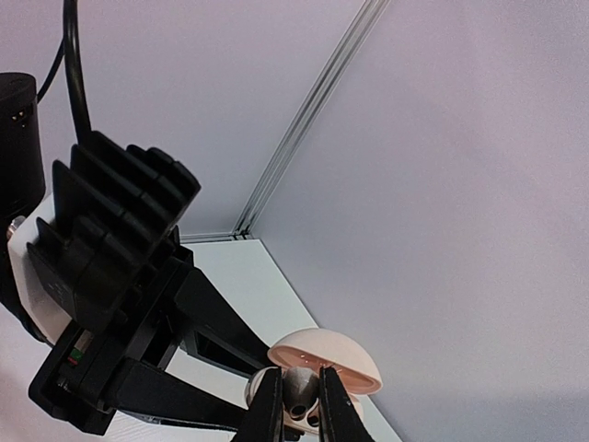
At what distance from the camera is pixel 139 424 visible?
1.128ft

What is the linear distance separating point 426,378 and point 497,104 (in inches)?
19.77

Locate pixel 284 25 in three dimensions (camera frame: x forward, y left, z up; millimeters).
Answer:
(507, 21, 362)

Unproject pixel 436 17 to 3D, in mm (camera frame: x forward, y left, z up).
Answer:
(468, -267, 385)

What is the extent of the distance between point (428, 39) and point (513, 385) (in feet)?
2.089

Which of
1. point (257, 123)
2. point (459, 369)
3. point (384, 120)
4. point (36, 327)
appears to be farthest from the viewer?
point (257, 123)

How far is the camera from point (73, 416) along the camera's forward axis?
3.22 inches

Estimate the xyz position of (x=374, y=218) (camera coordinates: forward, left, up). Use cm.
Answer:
(59.3, -15.0, 0.3)

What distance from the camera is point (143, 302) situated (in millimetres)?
109

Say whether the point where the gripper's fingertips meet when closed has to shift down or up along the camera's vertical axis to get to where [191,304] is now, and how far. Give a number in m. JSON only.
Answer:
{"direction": "up", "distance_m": 0.019}

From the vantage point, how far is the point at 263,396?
0.074m

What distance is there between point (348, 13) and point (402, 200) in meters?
0.406

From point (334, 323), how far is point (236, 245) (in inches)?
11.93

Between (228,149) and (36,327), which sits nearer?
(36,327)

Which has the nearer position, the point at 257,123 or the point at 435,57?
the point at 435,57

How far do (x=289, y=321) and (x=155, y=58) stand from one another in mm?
572

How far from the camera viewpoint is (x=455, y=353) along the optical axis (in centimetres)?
47.2

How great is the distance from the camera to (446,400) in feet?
1.556

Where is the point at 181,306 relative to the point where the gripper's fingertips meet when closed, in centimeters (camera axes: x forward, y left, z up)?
(2.4, 4.7, 1.8)

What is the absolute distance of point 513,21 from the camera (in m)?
0.368

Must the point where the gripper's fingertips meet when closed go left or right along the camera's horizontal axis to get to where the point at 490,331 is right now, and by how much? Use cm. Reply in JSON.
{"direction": "right", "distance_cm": 32.1}

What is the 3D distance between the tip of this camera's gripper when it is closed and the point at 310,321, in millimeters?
619

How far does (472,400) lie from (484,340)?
122 mm

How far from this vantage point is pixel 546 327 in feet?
1.187

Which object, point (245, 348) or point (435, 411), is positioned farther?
point (435, 411)

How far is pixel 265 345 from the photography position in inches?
4.89

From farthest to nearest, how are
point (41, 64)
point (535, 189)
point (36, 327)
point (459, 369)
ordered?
point (459, 369), point (535, 189), point (41, 64), point (36, 327)
